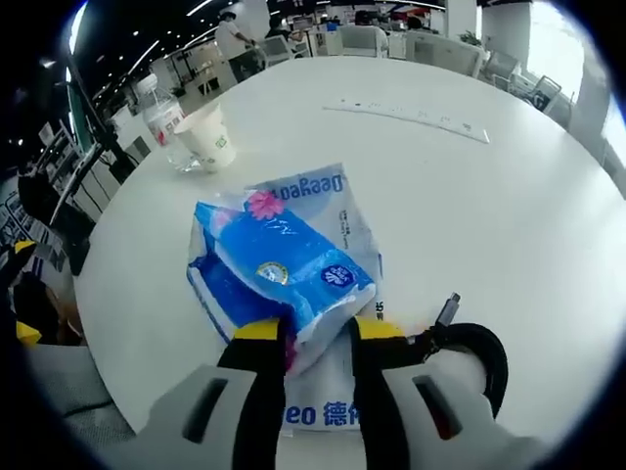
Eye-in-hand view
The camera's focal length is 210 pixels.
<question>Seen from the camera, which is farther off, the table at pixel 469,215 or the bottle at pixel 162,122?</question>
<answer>the bottle</answer>
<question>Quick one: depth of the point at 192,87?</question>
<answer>347.7 cm</answer>
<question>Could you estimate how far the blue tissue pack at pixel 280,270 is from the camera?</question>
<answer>11.0 cm</answer>
